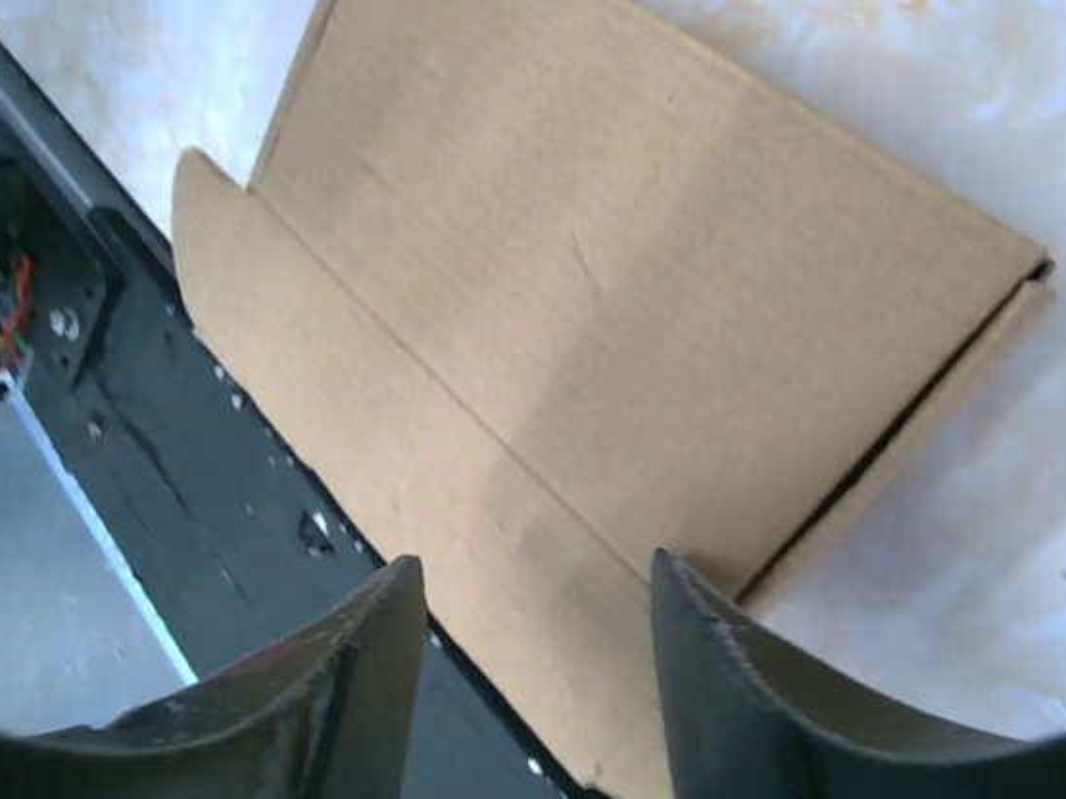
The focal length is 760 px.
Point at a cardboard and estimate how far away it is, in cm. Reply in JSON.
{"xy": [571, 298], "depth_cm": 16.4}
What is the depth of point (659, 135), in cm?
14.9
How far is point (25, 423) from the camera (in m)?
0.399
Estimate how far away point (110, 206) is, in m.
0.353
